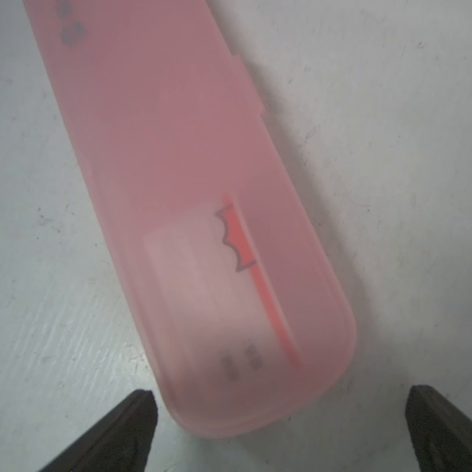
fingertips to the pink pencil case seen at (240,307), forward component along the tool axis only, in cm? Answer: 2.4 centimetres.
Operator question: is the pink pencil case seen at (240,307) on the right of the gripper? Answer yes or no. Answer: No.
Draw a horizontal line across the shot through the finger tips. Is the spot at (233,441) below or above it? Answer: Below.
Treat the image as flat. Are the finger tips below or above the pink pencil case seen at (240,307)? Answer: Below.
